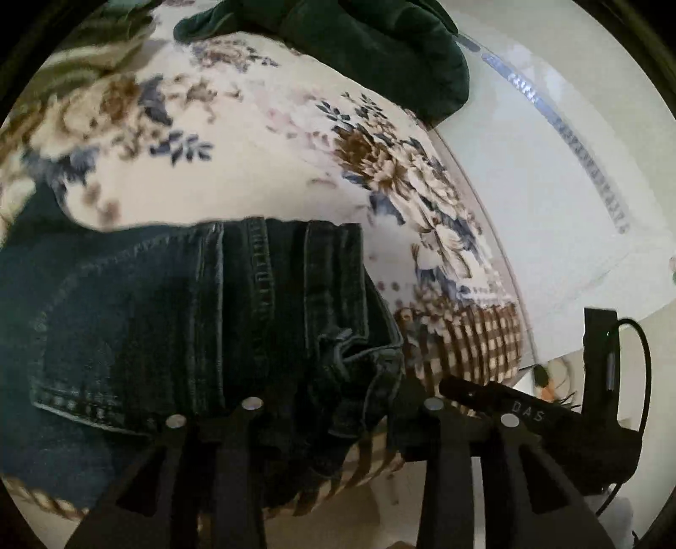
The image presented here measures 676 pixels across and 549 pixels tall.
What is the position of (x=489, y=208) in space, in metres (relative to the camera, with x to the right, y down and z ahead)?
(0.358, -0.182, 0.536)

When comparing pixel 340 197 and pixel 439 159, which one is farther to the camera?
pixel 439 159

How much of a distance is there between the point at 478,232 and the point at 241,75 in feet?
1.590

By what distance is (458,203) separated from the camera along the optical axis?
422 mm

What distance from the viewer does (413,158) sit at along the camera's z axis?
41.1 cm

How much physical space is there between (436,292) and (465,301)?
2.05 inches

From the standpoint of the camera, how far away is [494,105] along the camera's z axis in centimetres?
51.4

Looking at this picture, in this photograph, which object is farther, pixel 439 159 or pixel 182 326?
pixel 439 159

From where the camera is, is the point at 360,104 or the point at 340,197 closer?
the point at 340,197

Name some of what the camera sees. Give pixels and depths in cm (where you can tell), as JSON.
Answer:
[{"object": "floral blanket", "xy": [262, 139], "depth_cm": 25.4}, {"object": "dark green garment", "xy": [372, 46]}, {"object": "cable", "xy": [648, 373]}, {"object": "dark denim pants", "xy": [203, 320], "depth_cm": 11.5}, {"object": "pale floor", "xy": [549, 190]}]

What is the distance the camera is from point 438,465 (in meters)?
0.047

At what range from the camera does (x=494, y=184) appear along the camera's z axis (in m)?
0.528

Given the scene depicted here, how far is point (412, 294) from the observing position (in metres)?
0.256

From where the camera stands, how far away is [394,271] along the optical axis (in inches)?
10.14

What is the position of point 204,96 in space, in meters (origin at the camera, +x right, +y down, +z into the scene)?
(-0.177, -0.246, 0.240)

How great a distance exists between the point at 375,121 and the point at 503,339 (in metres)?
0.424

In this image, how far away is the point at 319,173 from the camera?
272mm

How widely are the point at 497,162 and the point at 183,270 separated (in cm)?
69.5
